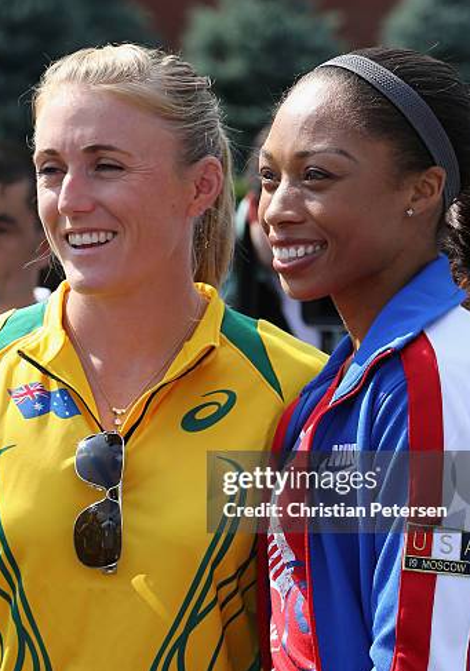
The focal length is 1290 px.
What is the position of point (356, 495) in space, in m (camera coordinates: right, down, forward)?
(0.22, 0.29, 2.36)

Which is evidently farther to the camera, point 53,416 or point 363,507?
point 53,416

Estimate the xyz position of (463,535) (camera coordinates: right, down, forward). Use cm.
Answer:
(40, 35, 222)

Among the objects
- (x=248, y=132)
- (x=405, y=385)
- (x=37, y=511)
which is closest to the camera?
(x=405, y=385)

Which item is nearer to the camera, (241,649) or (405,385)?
(405,385)

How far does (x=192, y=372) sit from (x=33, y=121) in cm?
79

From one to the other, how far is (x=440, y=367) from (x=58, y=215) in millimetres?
1030

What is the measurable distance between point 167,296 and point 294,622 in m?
0.89

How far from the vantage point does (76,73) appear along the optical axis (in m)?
2.95

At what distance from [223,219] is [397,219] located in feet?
3.01

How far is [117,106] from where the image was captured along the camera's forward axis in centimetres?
288

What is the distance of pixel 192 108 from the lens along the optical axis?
3066 mm

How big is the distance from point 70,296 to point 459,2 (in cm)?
2075

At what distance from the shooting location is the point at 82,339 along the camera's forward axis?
301cm

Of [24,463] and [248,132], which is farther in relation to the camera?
[248,132]

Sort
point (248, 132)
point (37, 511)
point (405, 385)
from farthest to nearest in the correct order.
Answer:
point (248, 132) > point (37, 511) > point (405, 385)

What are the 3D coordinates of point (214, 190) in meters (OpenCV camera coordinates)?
(-0.05, -0.35, 3.13)

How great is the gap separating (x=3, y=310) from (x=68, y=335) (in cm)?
193

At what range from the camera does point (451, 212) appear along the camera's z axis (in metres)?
2.80

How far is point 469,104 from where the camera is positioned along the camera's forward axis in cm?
263

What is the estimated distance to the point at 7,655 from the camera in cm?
271

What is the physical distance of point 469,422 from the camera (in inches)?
87.1

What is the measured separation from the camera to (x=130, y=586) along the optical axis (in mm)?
2691
